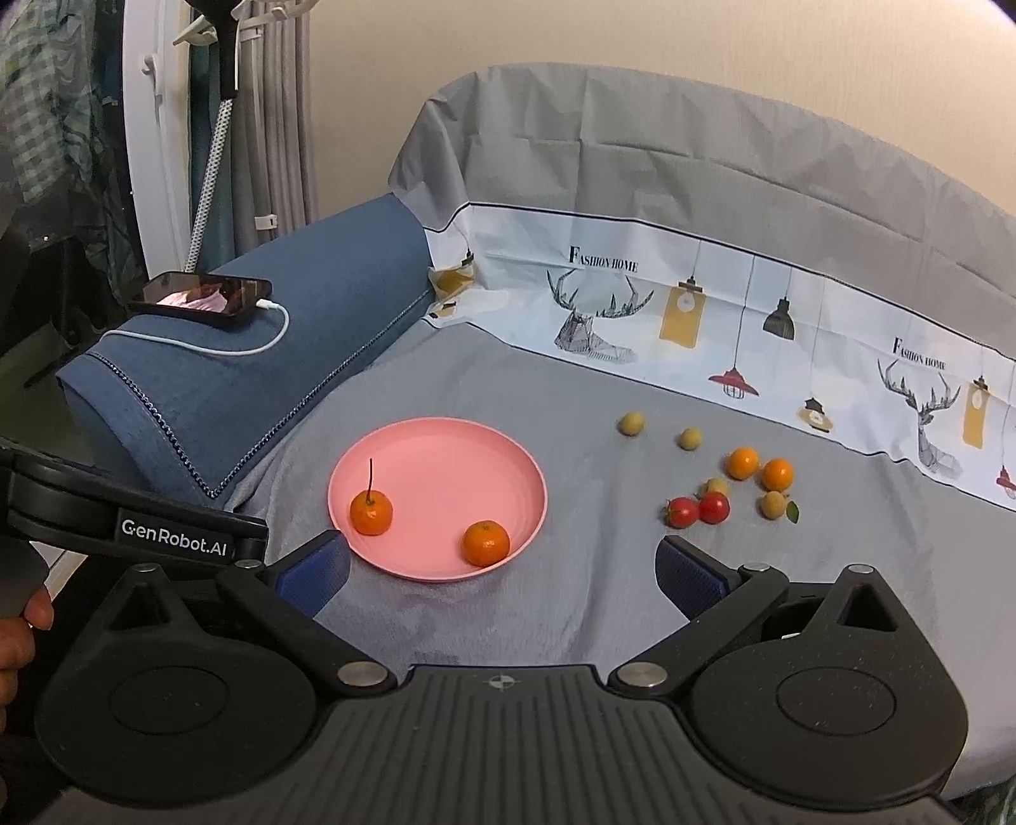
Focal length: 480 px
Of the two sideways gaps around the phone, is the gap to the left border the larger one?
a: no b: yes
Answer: a
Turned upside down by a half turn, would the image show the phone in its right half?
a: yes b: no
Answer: a
